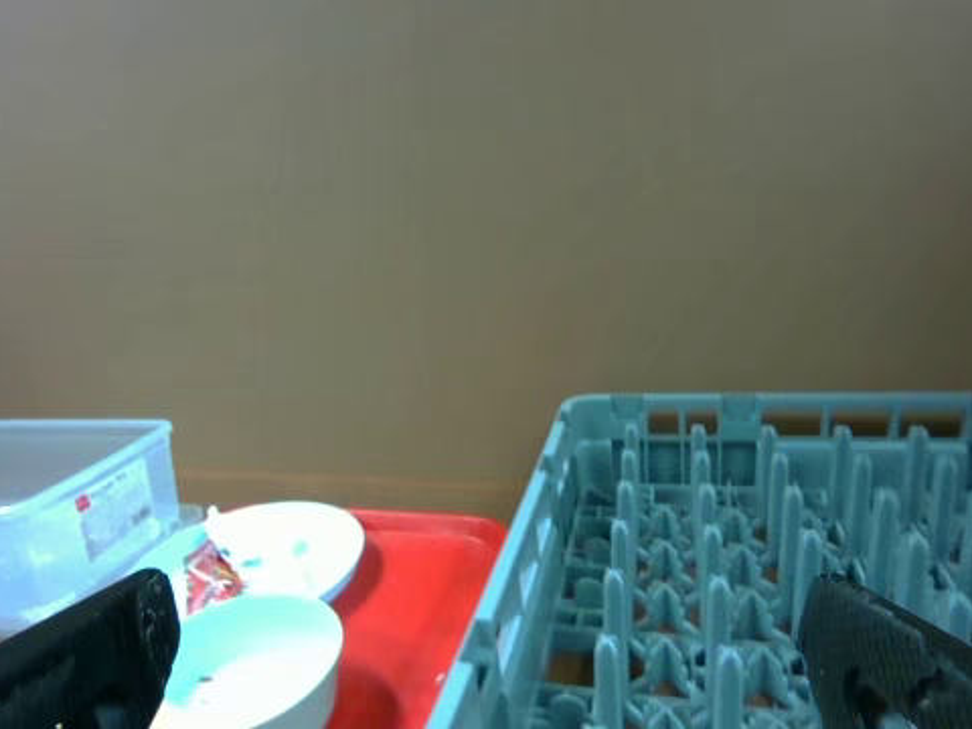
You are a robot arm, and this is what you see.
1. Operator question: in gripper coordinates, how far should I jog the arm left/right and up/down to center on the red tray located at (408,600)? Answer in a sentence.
It's 62 mm left and 291 mm down.
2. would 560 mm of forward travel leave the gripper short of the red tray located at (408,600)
no
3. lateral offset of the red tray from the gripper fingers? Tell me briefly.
Close to 62 mm left.
